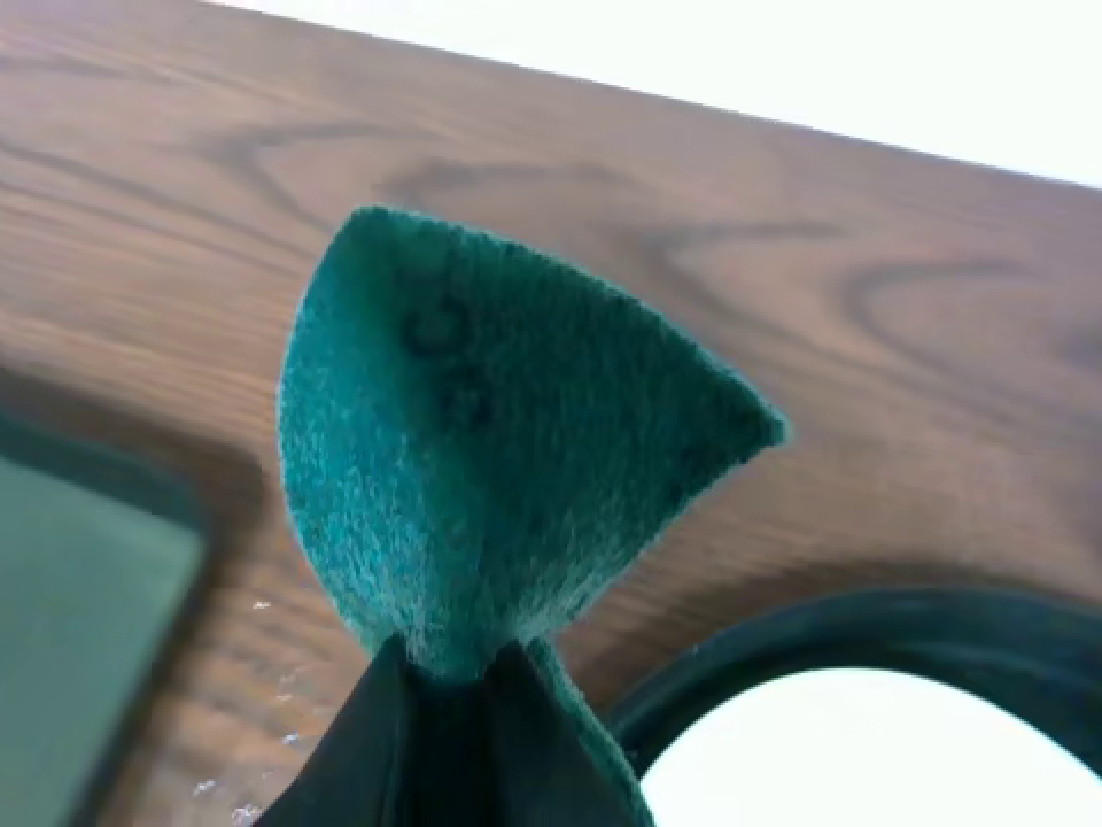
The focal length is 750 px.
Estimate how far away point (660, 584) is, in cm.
26.7
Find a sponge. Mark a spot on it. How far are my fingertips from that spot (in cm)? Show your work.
Where the fingertips would meet: at (443, 678), depth ≈ 9.5 cm
Sponge: at (508, 416), depth ≈ 8.6 cm
Ahead = object depth − fingertip depth = 8.6 − 9.5 = -0.9 cm
Right of the fingertips ≈ 0.8 cm
Down from the fingertips ≈ -3.3 cm
Total distance = √(ahead² + right² + down²) = √((-0.9)² + 0.8² + (-3.3)²) = 3.5 cm
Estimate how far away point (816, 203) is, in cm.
34.8
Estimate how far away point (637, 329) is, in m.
0.090
